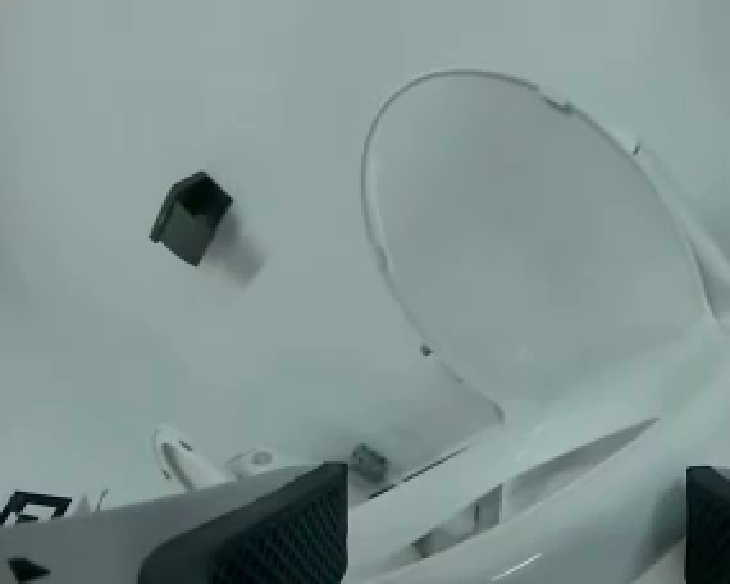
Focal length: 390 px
What distance separates point column 313, row 444 from the camera?
a. 260 cm
b. 65 cm
c. 130 cm
c.
How far do you reckon point column 505, row 244 is from point column 613, row 73?
a. 82 cm
b. 42 cm
b.
How far back from the lens is point column 449, row 313?
a. 48 cm
b. 25 cm
c. 13 cm
a.
is point column 644, row 336 more distant from the lens than point column 613, row 73
a. No
b. Yes
a.
Which is at less depth: point column 377, row 221 or point column 357, row 203?
a. point column 377, row 221
b. point column 357, row 203
a.
